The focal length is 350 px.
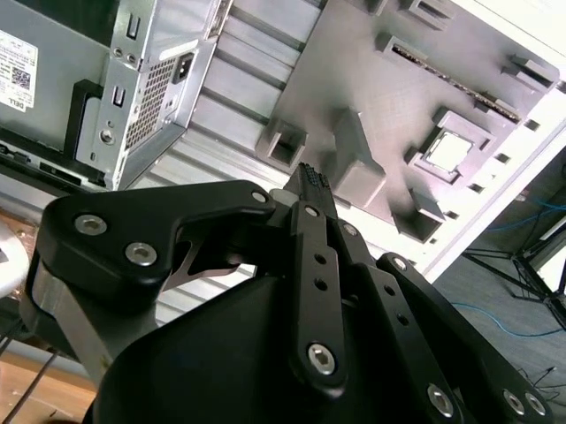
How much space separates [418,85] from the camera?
1.081ft

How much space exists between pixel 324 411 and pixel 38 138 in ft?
0.80

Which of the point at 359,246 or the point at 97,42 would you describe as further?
the point at 97,42

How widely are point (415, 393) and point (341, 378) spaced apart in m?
0.01

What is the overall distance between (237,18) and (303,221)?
10.96 inches

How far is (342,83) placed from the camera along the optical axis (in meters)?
0.34

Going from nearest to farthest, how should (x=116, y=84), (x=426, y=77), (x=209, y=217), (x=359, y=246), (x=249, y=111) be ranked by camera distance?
1. (x=209, y=217)
2. (x=359, y=246)
3. (x=116, y=84)
4. (x=426, y=77)
5. (x=249, y=111)

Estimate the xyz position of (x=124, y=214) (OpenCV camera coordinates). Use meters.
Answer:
(-0.037, 0.001, 0.081)

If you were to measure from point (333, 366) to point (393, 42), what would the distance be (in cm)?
29.6

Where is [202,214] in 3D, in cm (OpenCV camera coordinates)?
(-2.1, 0.1, 9.4)

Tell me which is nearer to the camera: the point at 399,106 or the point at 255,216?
the point at 255,216

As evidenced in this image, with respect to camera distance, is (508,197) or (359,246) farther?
(508,197)

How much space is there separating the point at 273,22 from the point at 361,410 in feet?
1.08

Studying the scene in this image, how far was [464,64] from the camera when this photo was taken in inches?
12.48

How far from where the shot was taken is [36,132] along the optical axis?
219 mm

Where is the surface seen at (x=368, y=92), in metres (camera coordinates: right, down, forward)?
(0.083, -0.113, 0.337)

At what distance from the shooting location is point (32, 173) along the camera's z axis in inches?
8.75

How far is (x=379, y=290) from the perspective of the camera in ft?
0.30

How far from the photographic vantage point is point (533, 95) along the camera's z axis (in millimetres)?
326

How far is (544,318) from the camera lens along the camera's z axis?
1.63m

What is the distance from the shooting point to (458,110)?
33.8cm

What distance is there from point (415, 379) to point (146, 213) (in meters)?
0.07

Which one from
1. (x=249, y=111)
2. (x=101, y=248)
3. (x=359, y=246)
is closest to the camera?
(x=101, y=248)
